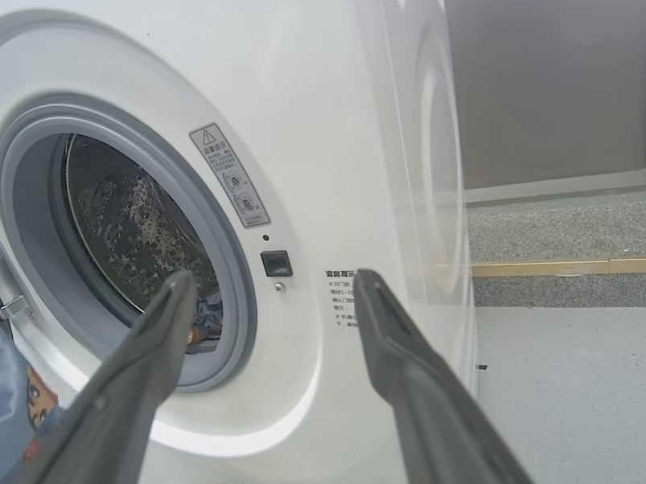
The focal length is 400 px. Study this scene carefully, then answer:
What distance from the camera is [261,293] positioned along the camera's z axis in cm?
33.9

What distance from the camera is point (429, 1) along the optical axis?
41.5 centimetres

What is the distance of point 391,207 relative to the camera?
0.814 feet

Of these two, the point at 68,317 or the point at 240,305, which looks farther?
the point at 68,317

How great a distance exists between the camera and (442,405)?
0.073 meters

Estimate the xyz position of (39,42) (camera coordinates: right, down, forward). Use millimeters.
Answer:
(-232, -164, 288)

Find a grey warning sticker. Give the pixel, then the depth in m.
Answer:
[230, 177], 0.290 m

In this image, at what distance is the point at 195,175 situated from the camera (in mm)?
301

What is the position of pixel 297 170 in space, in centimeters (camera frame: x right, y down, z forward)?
(-1.7, -4.5, 25.1)

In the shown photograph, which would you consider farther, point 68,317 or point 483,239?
point 483,239

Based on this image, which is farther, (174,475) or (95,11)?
(174,475)

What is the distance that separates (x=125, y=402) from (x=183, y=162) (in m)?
0.258

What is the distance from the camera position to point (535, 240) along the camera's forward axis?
0.967 metres

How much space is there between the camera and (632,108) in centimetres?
99.2

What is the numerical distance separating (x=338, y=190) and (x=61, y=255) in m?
0.419

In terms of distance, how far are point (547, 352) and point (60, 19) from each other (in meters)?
0.927

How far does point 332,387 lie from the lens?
333mm
